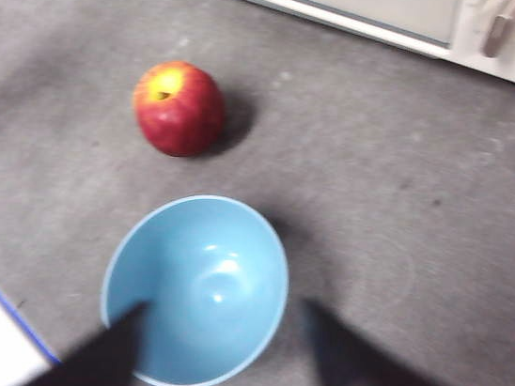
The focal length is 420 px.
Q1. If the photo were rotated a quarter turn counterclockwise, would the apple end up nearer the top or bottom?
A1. Bottom

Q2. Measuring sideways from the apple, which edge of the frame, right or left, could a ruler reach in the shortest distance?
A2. Left

